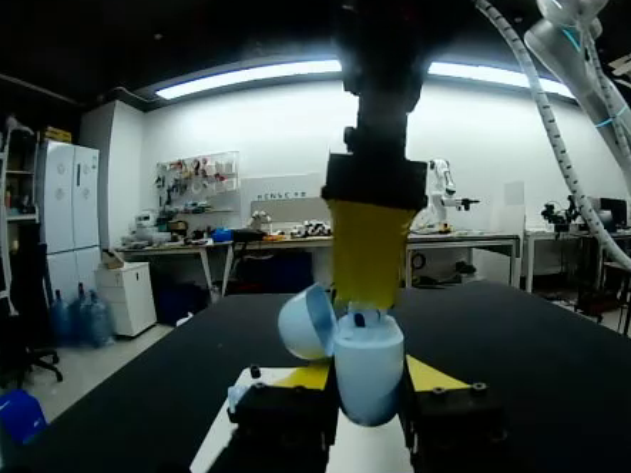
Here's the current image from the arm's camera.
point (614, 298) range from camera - 1.8 meters.
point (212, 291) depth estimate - 2.7 meters.
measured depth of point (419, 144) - 2.9 meters.
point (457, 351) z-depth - 0.3 meters.
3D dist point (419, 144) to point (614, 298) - 2.7 meters.
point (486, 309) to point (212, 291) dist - 2.6 meters.
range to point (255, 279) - 2.8 meters.
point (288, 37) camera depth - 2.7 meters.
